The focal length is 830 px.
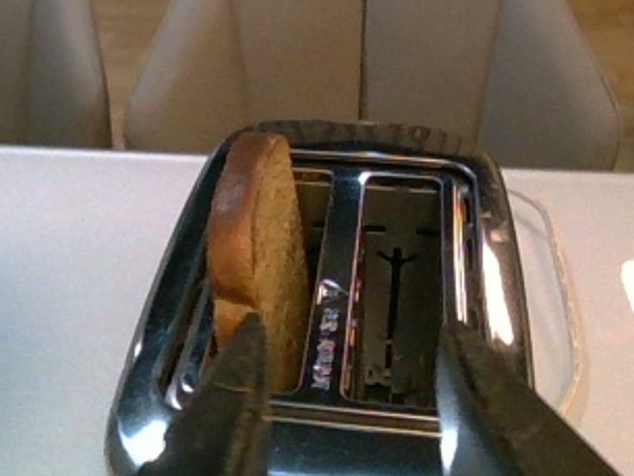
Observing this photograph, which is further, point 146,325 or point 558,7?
point 558,7

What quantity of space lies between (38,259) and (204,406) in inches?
23.74

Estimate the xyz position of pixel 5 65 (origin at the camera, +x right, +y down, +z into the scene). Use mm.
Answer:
(-356, -197, 914)

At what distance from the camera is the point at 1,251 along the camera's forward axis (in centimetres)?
65.3

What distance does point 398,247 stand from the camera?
435 millimetres

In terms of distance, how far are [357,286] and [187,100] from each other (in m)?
0.519

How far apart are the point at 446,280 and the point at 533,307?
0.919 ft

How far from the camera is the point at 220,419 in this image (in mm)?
81

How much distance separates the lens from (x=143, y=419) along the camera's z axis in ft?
0.954

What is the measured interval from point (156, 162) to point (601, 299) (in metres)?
0.412

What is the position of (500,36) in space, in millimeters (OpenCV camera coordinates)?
(194, -214, 865)

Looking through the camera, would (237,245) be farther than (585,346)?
No

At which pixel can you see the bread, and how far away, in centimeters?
[260, 245], 32.5 centimeters

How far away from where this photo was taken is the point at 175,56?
0.814 meters

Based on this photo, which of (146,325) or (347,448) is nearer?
(347,448)

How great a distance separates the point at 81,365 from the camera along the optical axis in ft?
1.851

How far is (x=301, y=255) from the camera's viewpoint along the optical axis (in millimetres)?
411

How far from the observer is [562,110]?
2.721ft
